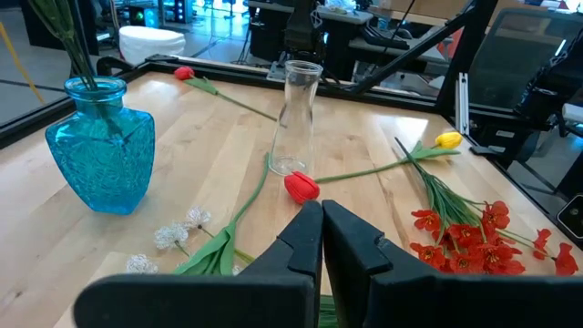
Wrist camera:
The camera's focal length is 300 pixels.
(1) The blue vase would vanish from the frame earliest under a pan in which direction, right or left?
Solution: right
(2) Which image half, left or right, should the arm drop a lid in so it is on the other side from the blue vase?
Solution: right
